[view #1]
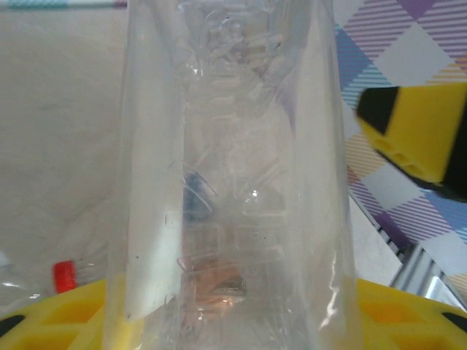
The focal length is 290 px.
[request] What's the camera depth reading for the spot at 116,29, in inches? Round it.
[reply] Approximately 20 inches.
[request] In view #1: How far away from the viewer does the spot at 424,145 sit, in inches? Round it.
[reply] The depth is 6 inches.
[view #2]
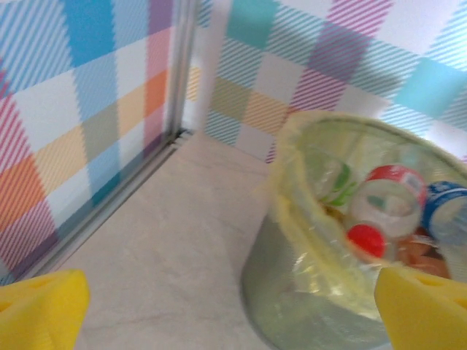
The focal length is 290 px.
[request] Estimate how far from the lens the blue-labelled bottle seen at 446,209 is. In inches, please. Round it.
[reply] 12 inches, roughly.
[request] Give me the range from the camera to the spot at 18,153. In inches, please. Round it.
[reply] I'd say 14 inches.
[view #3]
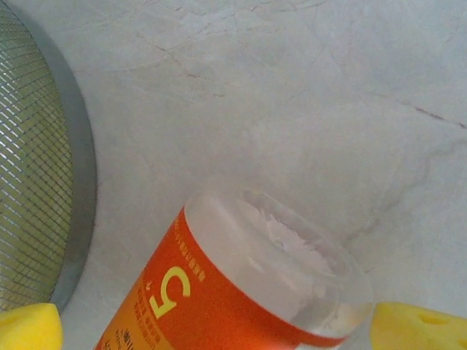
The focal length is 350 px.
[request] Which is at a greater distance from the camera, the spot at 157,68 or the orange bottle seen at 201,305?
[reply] The spot at 157,68 is farther.
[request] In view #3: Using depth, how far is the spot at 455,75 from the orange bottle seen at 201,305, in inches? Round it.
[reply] About 5 inches, straight-line.
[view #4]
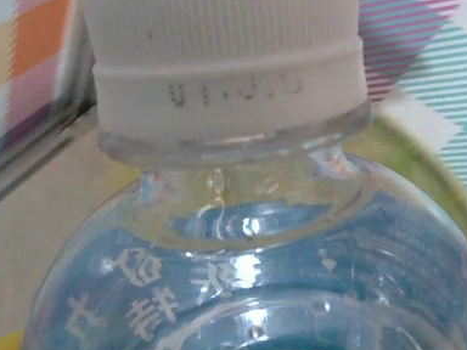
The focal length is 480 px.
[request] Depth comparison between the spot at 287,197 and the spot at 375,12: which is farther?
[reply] I think the spot at 375,12.
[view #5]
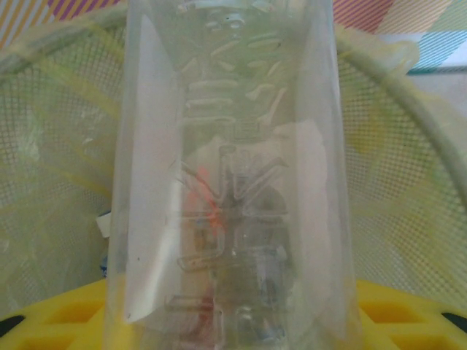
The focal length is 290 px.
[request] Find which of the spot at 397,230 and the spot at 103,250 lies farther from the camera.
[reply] I'd go with the spot at 103,250.
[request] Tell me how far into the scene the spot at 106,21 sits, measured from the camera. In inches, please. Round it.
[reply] That's 6 inches.
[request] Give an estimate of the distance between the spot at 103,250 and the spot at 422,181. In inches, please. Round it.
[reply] About 11 inches.
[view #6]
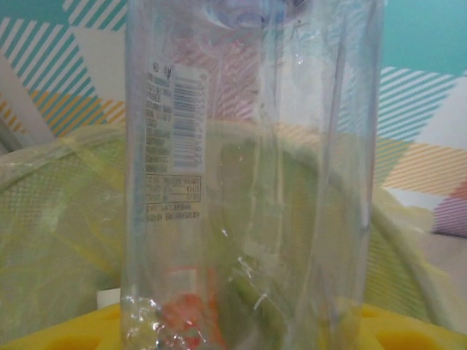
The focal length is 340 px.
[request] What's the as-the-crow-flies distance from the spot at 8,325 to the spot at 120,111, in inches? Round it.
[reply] 10 inches or so.
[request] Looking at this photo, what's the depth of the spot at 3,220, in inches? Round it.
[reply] Looks like 7 inches.
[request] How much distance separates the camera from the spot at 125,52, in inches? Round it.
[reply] It's roughly 13 inches from the lens.
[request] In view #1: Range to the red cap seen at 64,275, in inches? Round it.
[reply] The depth is 11 inches.
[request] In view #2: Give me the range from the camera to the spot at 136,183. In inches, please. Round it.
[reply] It's roughly 24 inches from the lens.
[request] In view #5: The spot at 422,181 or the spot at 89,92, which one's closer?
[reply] The spot at 422,181 is nearer the lens.
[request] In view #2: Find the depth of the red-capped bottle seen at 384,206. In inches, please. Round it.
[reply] Close to 10 inches.
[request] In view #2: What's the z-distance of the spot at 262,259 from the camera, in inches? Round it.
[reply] It's 15 inches away.
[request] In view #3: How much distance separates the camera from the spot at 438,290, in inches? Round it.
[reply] The spot at 438,290 sits about 5 inches away.
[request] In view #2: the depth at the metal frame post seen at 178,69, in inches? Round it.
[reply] Around 25 inches.
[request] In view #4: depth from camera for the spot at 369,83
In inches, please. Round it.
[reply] Close to 20 inches.
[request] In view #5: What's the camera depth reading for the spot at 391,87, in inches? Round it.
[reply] Its depth is about 6 inches.
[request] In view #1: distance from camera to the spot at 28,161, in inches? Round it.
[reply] It's roughly 14 inches from the lens.
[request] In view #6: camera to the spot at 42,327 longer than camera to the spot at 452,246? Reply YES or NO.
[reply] NO
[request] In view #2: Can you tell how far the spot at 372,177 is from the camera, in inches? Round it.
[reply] 12 inches from the camera.
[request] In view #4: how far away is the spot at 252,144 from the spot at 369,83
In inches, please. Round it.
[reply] Looks like 19 inches.
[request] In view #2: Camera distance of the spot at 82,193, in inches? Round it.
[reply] Looks like 20 inches.
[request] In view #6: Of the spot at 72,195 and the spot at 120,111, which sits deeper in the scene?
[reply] The spot at 120,111 is the farther one.
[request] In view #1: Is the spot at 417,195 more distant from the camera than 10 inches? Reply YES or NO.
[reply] YES
